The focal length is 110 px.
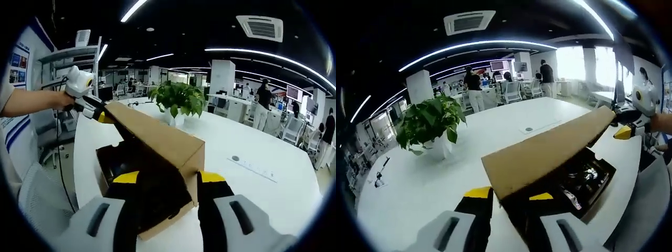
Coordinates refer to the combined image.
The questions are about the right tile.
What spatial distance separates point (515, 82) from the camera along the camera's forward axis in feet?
8.18

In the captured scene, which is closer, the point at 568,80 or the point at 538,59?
the point at 568,80

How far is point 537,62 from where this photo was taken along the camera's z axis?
4845 millimetres

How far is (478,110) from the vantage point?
269.2 cm

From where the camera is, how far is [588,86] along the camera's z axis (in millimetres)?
3152

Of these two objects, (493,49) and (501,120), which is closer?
(501,120)

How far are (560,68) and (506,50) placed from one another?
9.100 feet

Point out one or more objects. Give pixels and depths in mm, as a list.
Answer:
- brown cardboard shoe box (582, 181): 207 mm
- white table (430, 183): 333 mm

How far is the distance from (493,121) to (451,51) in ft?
14.32

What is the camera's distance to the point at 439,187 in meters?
0.32

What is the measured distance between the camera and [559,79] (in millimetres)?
4006

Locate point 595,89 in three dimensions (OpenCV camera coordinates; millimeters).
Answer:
(3191, -1750, 2929)

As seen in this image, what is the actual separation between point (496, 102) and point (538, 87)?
1.34 metres

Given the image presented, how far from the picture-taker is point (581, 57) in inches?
112.47

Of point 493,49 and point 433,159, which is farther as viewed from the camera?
point 493,49

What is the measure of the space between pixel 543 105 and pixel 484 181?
82.7cm

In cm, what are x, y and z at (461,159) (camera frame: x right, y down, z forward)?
(-21.5, 10.2, 45.5)

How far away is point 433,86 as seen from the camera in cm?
470.7
